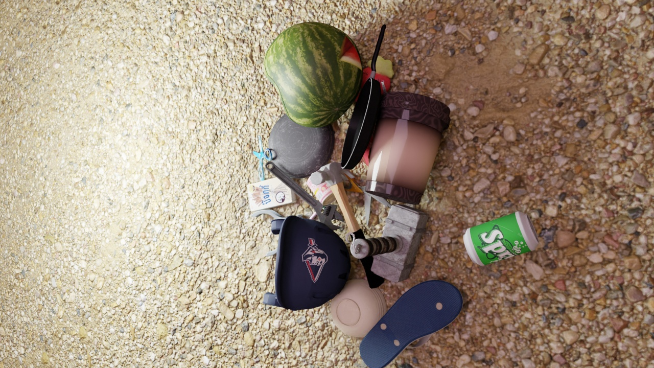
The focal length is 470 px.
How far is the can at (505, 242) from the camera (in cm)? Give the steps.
Edge pixels: (466, 250), (534, 227)
Physical span parallel to the image plane ≈ 15.6 cm
Span in the image = √((534 − 466)² + (250 − 227)²) = 72 px
Distance = focal length × physical span ÷ span in the image = 470 × 15.6 ÷ 72 = 101.8 cm
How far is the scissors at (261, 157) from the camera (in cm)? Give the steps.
Edge pixels: (259, 135), (262, 180)
Physical span parallel to the image plane ≈ 13.1 cm
Span in the image = √((262 − 259)² + (180 − 135)²) = 45 px
Distance = focal length × physical span ÷ span in the image = 470 × 13.1 ÷ 45 = 136.8 cm
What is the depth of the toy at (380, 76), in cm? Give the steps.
Edge pixels: (389, 60), (382, 92)
Physical span parallel to the image plane ≈ 8.5 cm
Span in the image = √((389 − 382)² + (92 − 60)²) = 33 px
Distance = focal length × physical span ÷ span in the image = 470 × 8.5 ÷ 33 = 121.1 cm
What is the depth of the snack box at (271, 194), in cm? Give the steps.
Edge pixels: (248, 204), (295, 194)
Physical span parallel to the image plane ≈ 13.8 cm
Span in the image = √((295 − 248)² + (204 − 194)²) = 48 px
Distance = focal length × physical span ÷ span in the image = 470 × 13.8 ÷ 48 = 135.1 cm
